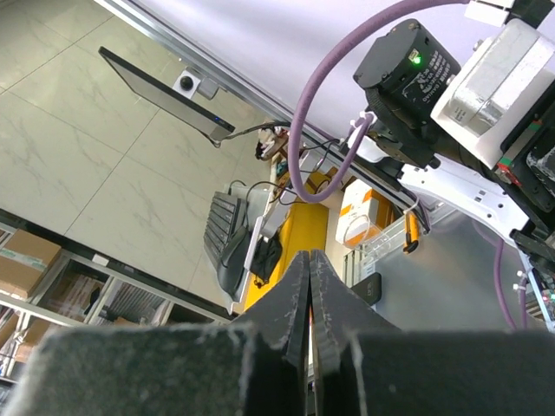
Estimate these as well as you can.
1. distance camera the spot at <213, 171>
Report lengths in m. A rough figure will do. Number only.
3.0
2. Along the viewing direction, how far away is the spot at <153, 179>, in m? A rough figure will do. Number only.
2.7
3. Compute the depth of the spot at <27, 32> in camera coordinates. Report lengths in m. A rough figure will do. Number only.
2.8
